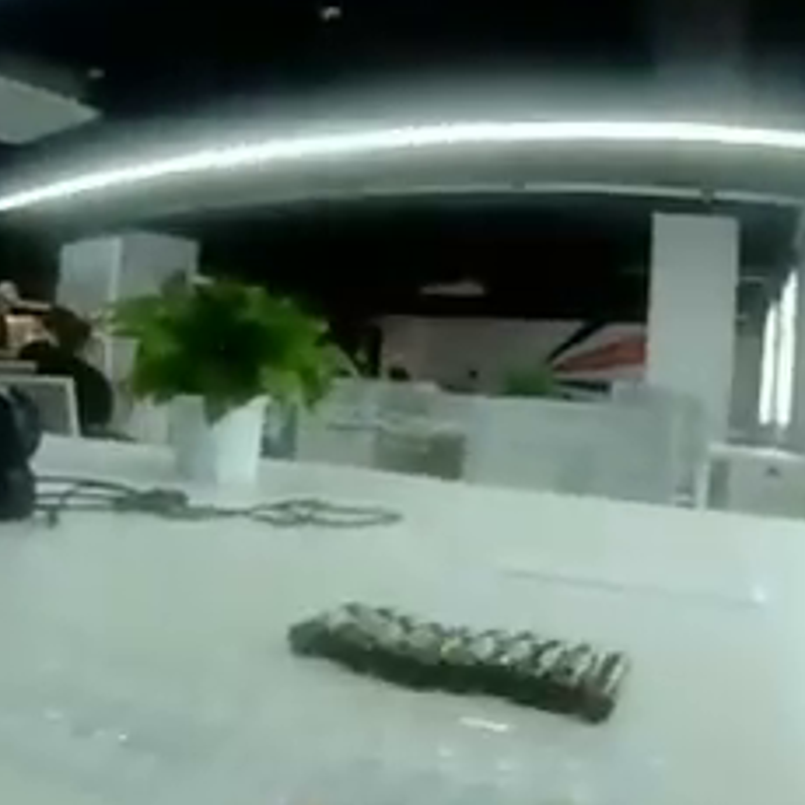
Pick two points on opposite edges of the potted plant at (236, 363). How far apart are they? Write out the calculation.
Real size ≈ 24.0 cm
Opposite edges: (170, 400), (314, 320)
Apparent size = √((314 - 170)² + (400 - 320)²) = 165 px
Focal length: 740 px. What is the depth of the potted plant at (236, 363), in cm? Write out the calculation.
Distance from the camera = focal length × real size / apparent size = 740 × 24.0 / 165 = 107.6 cm
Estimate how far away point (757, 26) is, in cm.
290.6
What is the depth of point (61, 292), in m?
5.461
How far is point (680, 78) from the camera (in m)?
3.443
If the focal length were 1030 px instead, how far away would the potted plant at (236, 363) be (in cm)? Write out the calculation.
Distance from the camera = focal length × real size / apparent size = 1030 × 24.0 / 165 = 149.8 cm
